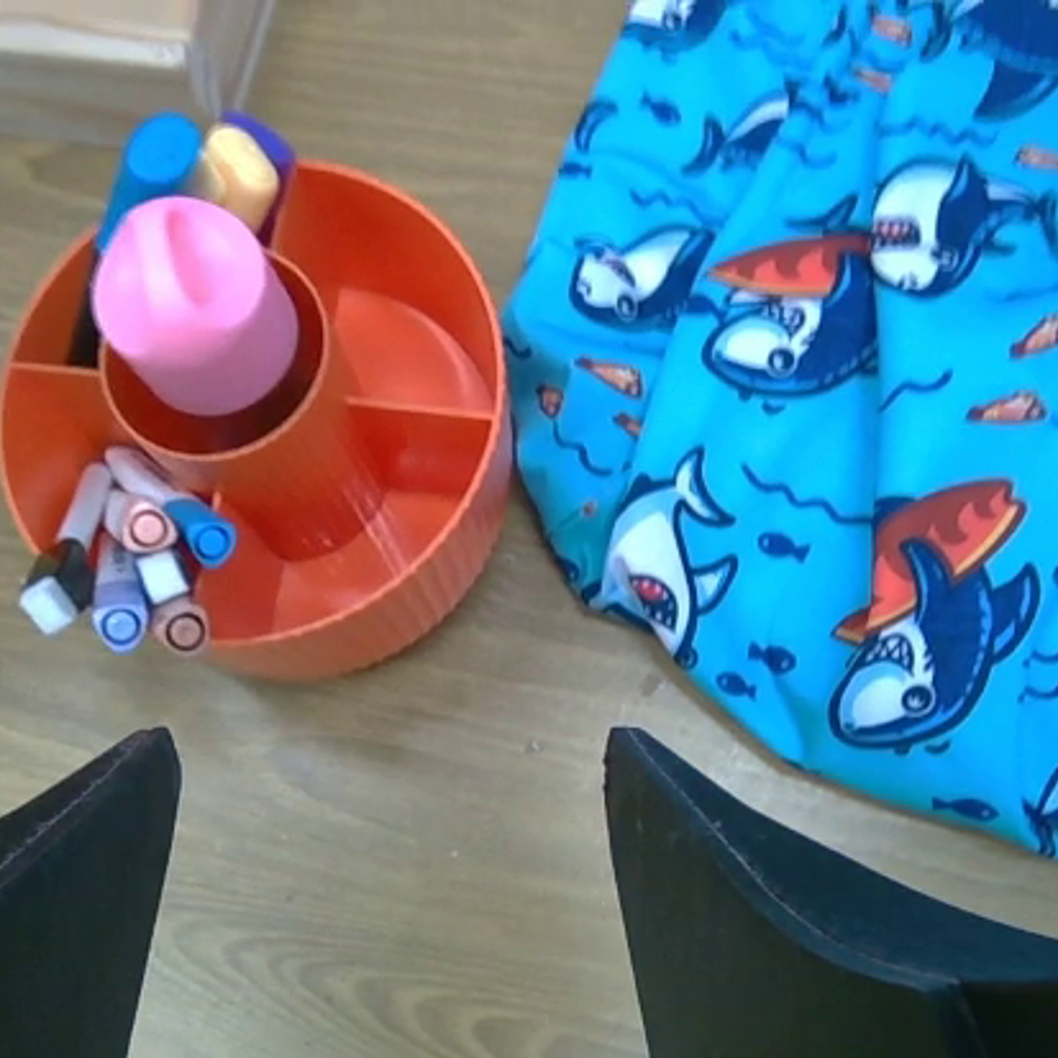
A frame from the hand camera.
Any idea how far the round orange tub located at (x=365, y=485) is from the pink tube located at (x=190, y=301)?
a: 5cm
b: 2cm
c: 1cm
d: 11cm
d
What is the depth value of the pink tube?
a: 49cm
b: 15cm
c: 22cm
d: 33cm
c
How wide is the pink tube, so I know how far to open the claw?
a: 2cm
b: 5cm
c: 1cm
b
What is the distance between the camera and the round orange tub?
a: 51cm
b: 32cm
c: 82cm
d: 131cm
b
